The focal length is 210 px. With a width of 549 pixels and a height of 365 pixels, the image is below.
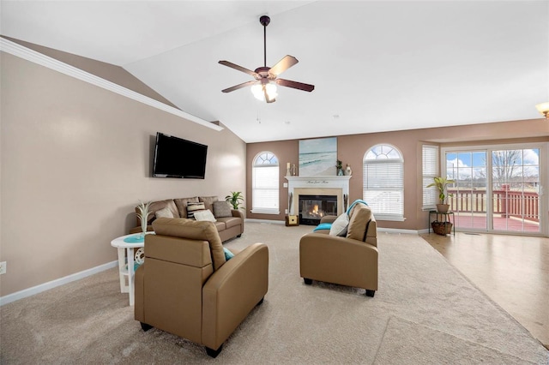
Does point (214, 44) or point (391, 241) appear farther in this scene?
point (391, 241)

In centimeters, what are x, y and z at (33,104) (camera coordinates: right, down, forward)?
(-271, -87, 240)

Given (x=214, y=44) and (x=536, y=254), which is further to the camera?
(x=536, y=254)

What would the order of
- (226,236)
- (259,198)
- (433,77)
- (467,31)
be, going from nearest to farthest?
1. (467,31)
2. (433,77)
3. (226,236)
4. (259,198)

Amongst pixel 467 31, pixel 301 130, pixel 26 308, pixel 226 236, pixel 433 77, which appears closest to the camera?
pixel 26 308

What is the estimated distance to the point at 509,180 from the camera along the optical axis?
4.97 meters

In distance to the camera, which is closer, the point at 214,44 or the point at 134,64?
the point at 214,44

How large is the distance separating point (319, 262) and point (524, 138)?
5927 millimetres

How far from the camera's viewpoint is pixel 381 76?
3508 millimetres

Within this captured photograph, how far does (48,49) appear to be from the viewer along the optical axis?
2.76 m

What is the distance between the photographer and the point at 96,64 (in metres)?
3.27

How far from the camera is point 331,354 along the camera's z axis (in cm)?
155

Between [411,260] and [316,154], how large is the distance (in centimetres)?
348

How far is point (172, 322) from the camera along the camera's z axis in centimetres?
163

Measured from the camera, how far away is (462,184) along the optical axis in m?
5.30

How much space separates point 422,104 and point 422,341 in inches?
160

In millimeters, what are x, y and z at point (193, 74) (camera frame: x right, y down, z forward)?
(-1422, -1903, 3740)

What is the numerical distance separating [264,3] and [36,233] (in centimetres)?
364

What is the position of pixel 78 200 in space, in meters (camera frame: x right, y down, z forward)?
(-2.56, 0.24, 2.79)

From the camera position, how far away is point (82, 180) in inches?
111

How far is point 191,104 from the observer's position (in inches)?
188

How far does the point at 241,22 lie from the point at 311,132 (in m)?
3.53

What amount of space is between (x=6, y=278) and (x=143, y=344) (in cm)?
189
